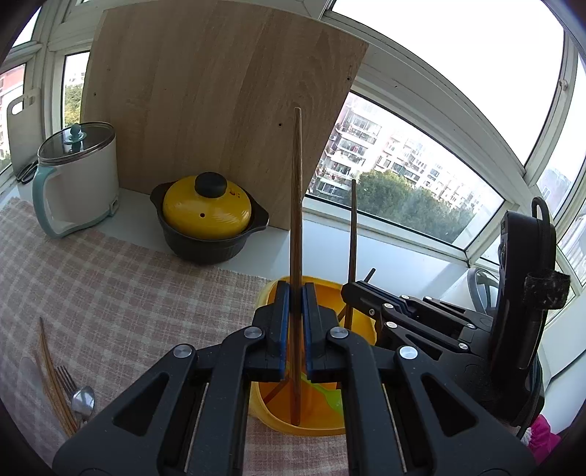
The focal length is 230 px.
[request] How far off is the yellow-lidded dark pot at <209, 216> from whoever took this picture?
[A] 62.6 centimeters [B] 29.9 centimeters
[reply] B
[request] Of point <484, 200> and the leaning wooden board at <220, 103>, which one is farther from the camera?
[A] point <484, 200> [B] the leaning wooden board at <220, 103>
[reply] A
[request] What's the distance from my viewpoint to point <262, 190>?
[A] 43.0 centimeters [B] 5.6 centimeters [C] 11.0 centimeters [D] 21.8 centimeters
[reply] A
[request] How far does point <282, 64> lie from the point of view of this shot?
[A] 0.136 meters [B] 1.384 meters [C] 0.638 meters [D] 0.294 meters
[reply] D
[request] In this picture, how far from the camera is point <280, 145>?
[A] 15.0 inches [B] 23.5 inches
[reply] A
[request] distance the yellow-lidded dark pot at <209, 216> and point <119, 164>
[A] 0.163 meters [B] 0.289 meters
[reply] B
